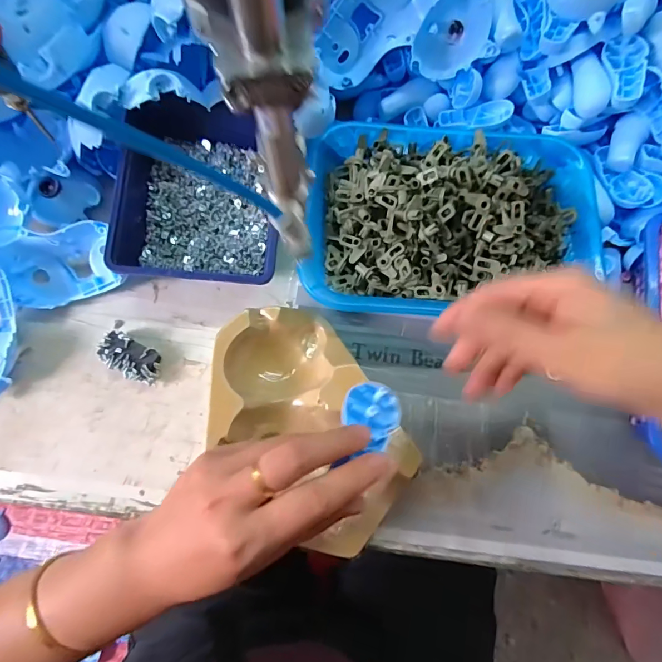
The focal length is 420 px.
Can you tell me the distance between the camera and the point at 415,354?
39.0cm

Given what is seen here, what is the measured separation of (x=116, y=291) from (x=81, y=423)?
0.405ft

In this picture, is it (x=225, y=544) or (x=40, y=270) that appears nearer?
(x=225, y=544)

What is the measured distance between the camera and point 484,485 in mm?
361

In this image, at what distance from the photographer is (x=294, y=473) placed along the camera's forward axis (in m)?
0.202

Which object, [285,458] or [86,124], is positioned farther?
[86,124]

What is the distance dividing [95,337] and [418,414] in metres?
0.306

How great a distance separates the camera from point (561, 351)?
0.226 meters

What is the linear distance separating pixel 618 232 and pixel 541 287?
0.252 metres

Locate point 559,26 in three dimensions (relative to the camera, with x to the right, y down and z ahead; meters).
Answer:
(0.199, -0.265, 0.368)

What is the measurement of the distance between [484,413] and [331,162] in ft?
0.924

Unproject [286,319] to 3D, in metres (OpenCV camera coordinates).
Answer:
(-0.038, -0.010, 0.362)

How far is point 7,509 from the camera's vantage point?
3.249 feet

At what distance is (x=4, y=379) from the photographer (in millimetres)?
362

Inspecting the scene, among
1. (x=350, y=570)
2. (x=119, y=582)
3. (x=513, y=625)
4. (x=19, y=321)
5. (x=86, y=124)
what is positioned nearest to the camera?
(x=119, y=582)

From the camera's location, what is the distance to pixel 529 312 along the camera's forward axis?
23.8 cm

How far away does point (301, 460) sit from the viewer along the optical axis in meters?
0.204

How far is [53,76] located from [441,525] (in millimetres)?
465

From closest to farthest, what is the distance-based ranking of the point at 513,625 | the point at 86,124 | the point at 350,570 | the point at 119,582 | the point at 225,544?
the point at 225,544 < the point at 119,582 < the point at 86,124 < the point at 350,570 < the point at 513,625

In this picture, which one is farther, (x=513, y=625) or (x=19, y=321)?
(x=513, y=625)

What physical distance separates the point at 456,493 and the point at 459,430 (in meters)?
0.052

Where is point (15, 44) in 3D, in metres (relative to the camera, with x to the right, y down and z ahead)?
(-0.237, -0.216, 0.317)

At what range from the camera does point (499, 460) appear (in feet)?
1.200
